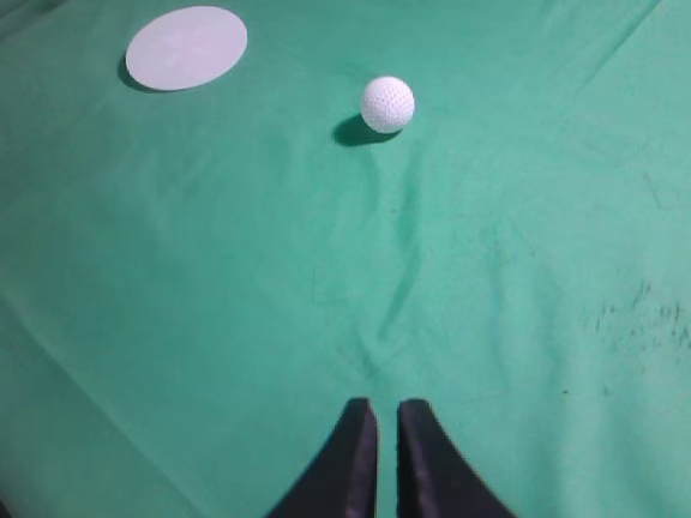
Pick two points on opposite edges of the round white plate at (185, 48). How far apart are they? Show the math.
Physical span ≈ 12.0 cm
Endpoints: (126, 63), (245, 33)
Span in the image = √((245 − 126)² + (63 − 33)²) = 123 px
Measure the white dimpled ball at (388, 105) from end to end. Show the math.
Physical span ≈ 4.0 cm
Endpoints: (388, 77), (388, 133)
Span in the image = 133 − 77 = 56 px
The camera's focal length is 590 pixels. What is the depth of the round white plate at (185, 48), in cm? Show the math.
Depth = focal length × physical span / span in the image = 590 × 12.0 / 123 = 57.6 cm
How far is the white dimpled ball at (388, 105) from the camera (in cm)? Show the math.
Depth = focal length × physical span / span in the image = 590 × 4.0 / 56 = 42.1 cm
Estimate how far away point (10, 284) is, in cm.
43.4
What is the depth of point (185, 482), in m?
0.32
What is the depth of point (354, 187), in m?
0.43
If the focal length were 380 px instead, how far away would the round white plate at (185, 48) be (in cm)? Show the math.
Depth = focal length × physical span / span in the image = 380 × 12.0 / 123 = 37.1 cm
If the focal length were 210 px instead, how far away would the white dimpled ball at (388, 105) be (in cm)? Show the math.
Depth = focal length × physical span / span in the image = 210 × 4.0 / 56 = 15.0 cm
